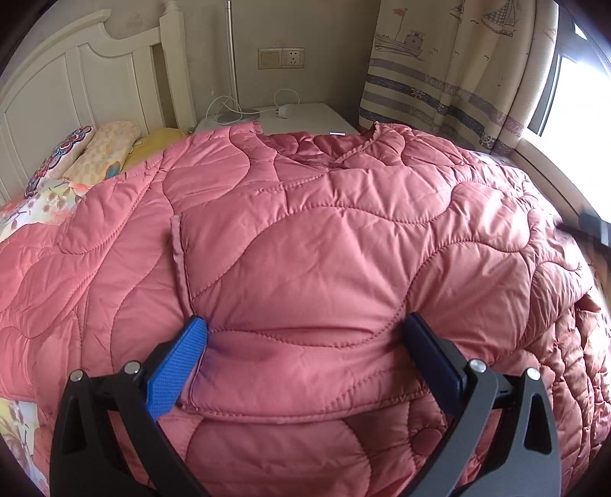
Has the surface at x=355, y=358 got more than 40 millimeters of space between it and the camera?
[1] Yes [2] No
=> 1
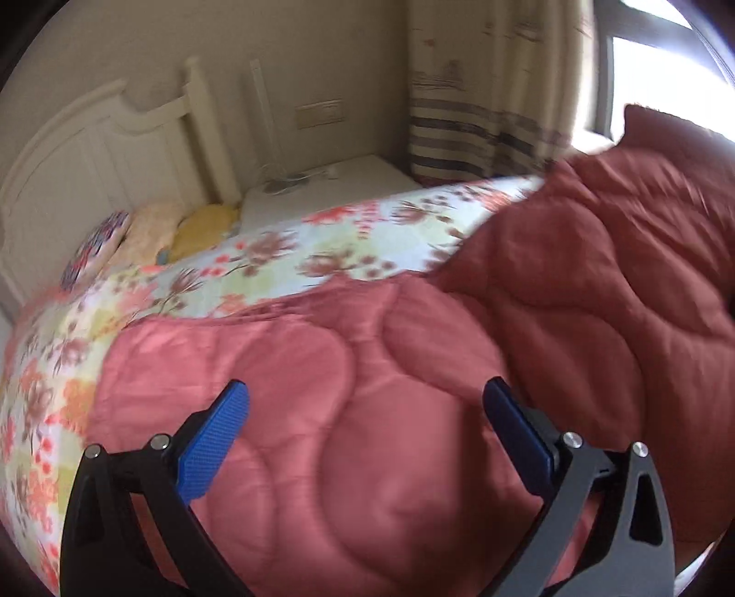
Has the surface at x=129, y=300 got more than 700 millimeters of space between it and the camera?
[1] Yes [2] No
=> 2
